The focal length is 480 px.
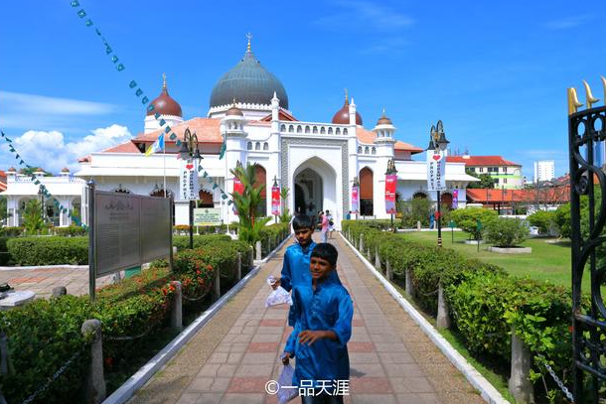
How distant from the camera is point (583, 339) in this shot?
2.54m

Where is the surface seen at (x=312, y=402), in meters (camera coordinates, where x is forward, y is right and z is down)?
(2.96, 0.06, 1.25)

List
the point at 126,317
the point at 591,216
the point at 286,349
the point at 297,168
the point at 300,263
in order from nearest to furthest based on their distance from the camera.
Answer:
the point at 591,216 < the point at 286,349 < the point at 300,263 < the point at 126,317 < the point at 297,168

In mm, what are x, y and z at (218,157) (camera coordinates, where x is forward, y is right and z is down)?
(35778, -6331, -3335)

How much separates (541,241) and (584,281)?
1207cm

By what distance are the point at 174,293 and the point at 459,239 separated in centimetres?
1911

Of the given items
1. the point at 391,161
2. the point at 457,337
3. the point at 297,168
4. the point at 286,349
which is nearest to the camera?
the point at 286,349

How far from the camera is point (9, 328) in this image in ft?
12.4

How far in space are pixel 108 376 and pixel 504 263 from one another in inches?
456

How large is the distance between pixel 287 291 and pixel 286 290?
0.08 feet

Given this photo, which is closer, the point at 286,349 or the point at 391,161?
the point at 286,349

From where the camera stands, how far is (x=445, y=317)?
6.61m

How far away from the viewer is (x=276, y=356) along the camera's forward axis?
5734 millimetres

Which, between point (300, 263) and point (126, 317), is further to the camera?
point (126, 317)

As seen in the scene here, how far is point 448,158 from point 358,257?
1349 inches

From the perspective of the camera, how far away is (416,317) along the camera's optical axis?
7.37 meters

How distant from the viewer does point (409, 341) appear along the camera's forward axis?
6326 millimetres

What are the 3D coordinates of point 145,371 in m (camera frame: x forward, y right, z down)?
(4.91, -1.61, 1.74)

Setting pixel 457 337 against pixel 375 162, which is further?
pixel 375 162

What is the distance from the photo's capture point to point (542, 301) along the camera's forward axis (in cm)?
395

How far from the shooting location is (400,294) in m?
9.45

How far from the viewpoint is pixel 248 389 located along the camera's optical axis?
183 inches

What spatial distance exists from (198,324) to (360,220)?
2085 centimetres
